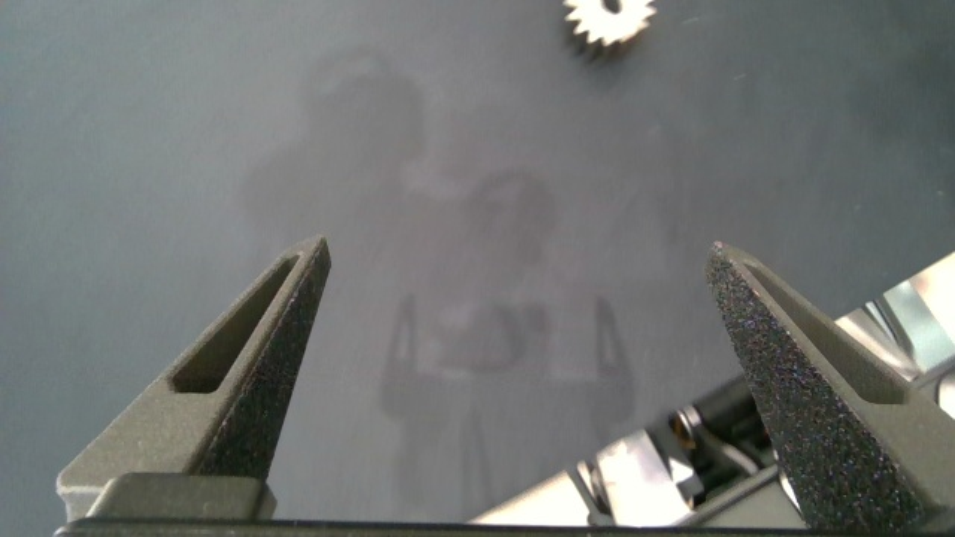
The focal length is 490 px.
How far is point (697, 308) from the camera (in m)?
0.266
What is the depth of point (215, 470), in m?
0.071
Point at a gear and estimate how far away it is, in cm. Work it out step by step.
Position in the image: (605, 29)
Endpoints: (573, 26), (646, 26)
Size in pixels = 646 - 573 = 73 px
Real size ~ 3.8 cm
Depth = focal length * real size / size in pixels = 490 * 3.8 / 73 = 25.5 cm
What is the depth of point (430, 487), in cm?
26.1
